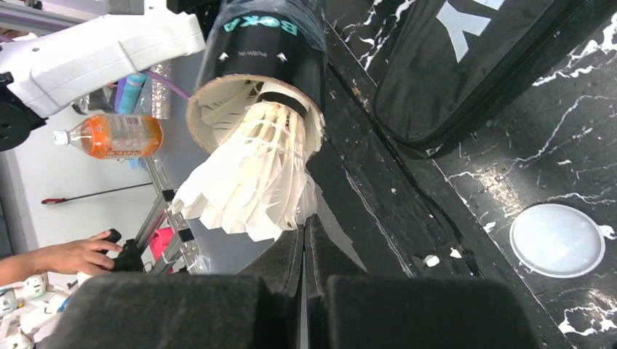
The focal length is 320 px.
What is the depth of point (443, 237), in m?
0.35
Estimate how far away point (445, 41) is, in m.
0.31
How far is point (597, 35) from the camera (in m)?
0.25
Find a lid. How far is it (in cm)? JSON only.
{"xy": [556, 234], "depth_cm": 27.8}
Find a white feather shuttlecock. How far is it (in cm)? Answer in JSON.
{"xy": [247, 192], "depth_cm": 12.0}
